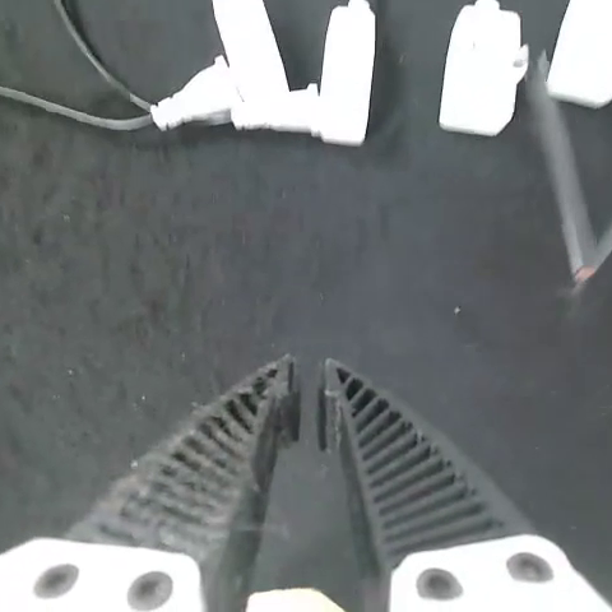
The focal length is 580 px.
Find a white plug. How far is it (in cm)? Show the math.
Location: (486, 64)
Endpoints: (446, 61), (524, 74)
Size in the image = √((524 - 446)² + (74 - 61)²) = 79 px
Physical size ≈ 3.5 cm
Distance from the camera = focal length · physical size / size in the image = 580 · 3.5 / 79 = 25.7 cm
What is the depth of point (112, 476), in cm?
25.2
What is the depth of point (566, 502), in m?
0.26
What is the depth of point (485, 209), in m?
0.26
